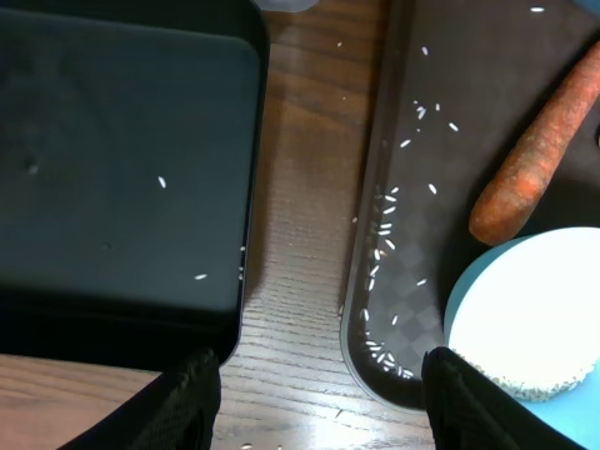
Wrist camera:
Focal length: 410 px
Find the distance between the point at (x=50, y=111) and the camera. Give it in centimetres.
Roughly 23.2 cm from the viewpoint.
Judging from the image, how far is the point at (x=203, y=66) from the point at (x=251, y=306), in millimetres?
Close to 139 mm.
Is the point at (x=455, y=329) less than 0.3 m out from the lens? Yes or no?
yes
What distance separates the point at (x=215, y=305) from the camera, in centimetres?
It's 24.0 cm away.
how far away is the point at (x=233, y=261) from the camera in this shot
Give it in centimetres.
Looks like 23.7 cm.
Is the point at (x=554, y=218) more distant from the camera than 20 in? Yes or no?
no
